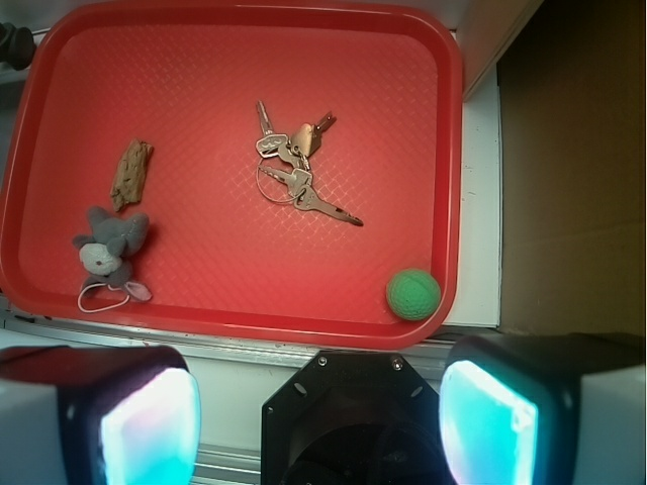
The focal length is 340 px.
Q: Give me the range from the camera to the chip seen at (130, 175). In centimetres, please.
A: 29.3 cm
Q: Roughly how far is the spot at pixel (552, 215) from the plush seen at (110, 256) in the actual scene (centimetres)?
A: 33.8 cm
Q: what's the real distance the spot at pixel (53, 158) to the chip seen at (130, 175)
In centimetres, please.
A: 8.9 cm
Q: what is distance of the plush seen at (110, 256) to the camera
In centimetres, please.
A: 26.3 cm
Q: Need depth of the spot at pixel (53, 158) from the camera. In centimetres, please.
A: 30.2 cm
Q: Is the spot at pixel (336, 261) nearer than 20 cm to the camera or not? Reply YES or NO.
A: NO
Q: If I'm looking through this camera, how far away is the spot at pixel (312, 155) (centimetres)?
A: 29.9 cm
